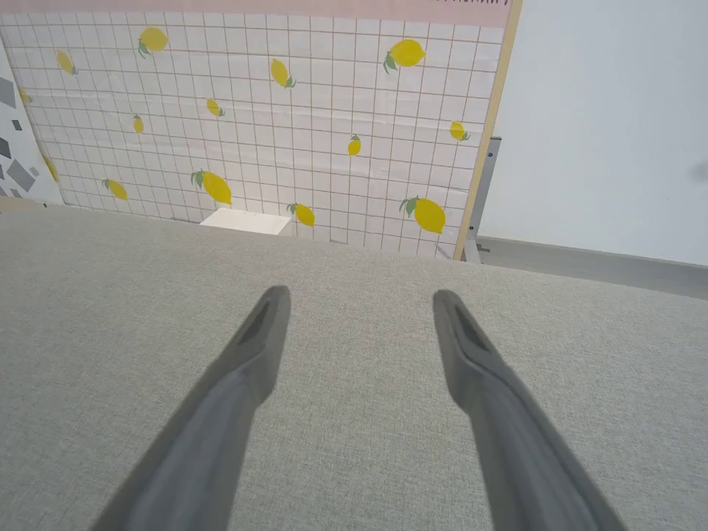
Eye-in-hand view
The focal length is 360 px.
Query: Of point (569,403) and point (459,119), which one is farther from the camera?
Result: point (459,119)
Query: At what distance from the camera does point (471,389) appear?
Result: approximately 80mm
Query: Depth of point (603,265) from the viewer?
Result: approximately 1096mm
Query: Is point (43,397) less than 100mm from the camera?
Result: no
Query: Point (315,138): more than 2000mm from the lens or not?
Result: no
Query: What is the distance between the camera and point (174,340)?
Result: approximately 298mm
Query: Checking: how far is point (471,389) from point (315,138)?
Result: approximately 893mm
